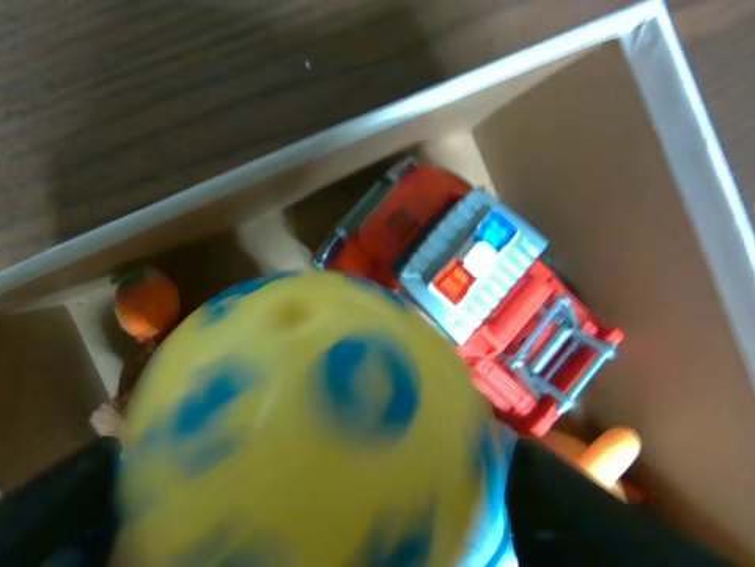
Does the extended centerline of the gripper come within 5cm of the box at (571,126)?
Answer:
no
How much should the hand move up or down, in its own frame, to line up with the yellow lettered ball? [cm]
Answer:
2.1 up
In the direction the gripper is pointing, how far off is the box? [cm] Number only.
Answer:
8.8
